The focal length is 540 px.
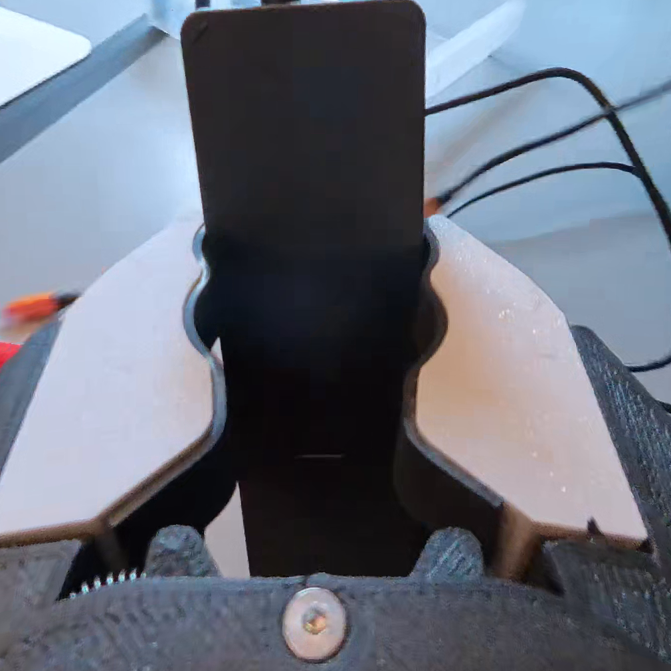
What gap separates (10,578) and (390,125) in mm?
87

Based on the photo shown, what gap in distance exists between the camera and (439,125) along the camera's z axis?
1.325 ft

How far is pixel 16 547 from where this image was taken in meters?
0.063

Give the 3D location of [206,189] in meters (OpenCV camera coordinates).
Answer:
(-0.026, -0.030, 0.103)

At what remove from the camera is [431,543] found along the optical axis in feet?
0.213

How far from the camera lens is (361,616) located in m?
0.055

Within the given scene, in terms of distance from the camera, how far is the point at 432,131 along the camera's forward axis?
0.400 meters

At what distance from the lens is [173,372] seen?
0.271 ft

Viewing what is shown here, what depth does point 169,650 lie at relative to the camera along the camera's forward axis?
0.171ft

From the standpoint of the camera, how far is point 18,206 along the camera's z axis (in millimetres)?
332

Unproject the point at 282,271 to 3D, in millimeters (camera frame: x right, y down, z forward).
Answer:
(-11, -15, 111)

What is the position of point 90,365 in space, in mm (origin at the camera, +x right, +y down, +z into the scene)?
(-38, 4, 83)

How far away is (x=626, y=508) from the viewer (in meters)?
0.069
